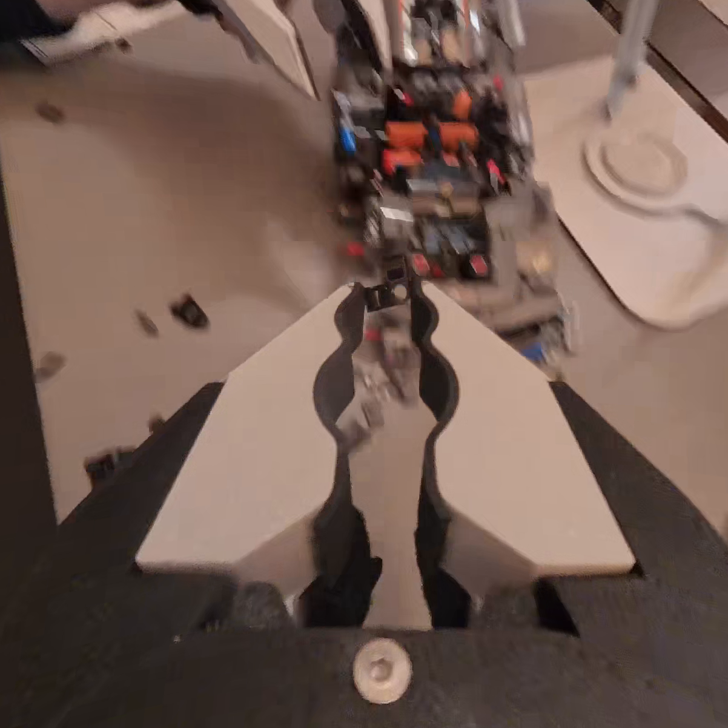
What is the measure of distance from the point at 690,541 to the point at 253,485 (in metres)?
0.062

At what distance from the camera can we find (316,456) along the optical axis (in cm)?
8.0

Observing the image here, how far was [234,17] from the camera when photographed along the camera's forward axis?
20.5 centimetres

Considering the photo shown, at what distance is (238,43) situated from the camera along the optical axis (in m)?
0.373

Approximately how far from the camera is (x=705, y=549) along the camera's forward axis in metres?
0.065

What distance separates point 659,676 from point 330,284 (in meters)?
0.258

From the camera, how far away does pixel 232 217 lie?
307 mm

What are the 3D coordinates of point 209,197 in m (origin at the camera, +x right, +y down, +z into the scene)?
(-0.098, -0.109, 0.312)

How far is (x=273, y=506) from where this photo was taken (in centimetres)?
7.3

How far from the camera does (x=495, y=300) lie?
24.6 cm

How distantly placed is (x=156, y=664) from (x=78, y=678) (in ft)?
0.033

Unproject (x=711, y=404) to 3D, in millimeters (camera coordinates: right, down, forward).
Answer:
(200, 22, 271)

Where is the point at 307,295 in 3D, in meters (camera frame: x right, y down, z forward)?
(-0.033, -0.043, 0.288)

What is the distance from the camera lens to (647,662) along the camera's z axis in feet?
0.179

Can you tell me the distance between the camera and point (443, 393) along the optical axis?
10.0cm
